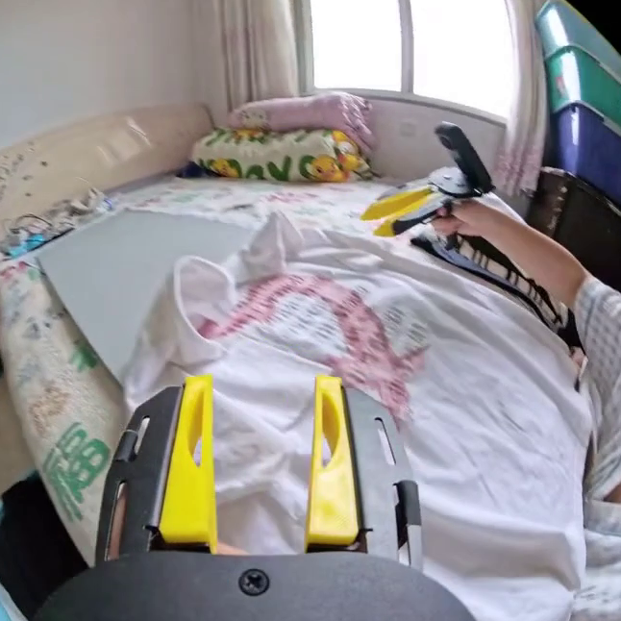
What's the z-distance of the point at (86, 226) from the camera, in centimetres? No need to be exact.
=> Looks like 108 centimetres.
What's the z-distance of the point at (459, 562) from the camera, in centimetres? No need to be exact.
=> Looks like 16 centimetres.
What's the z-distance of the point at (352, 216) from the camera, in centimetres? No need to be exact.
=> Looks like 95 centimetres.
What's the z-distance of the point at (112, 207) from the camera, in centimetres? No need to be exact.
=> Looks like 131 centimetres.
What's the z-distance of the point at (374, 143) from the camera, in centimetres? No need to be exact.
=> Looks like 192 centimetres.
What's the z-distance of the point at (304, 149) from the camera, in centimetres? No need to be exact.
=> Looks like 149 centimetres.
